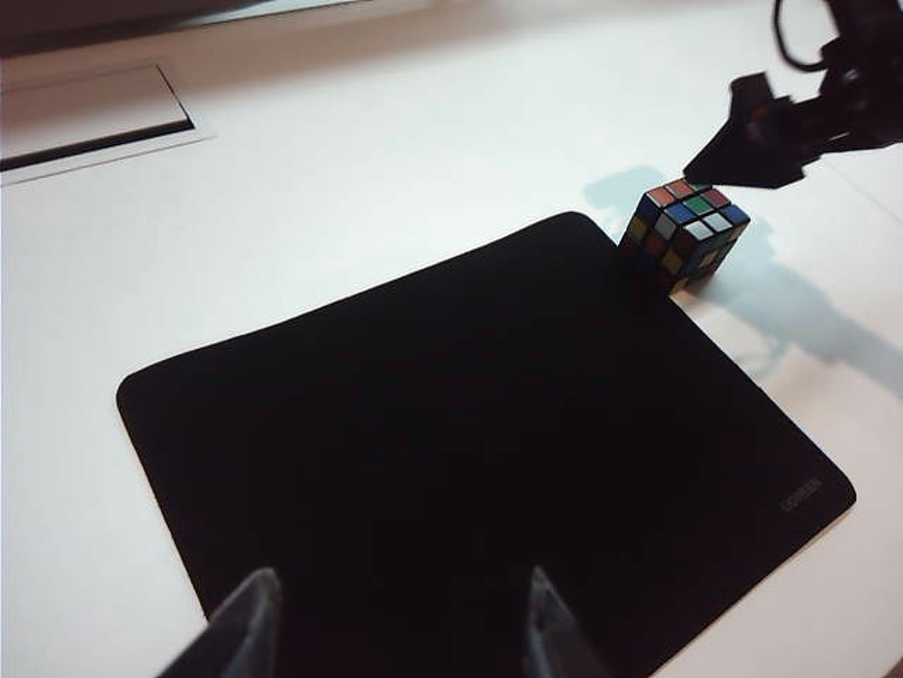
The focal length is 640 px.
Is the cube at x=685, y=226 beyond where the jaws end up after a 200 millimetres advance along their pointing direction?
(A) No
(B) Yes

B

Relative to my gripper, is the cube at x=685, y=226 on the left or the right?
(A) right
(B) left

A

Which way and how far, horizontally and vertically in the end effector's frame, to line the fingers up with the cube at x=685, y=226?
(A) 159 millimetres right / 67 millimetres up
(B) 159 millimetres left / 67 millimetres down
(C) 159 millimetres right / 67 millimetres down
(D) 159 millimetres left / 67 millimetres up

C

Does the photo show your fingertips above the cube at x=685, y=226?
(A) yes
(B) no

B

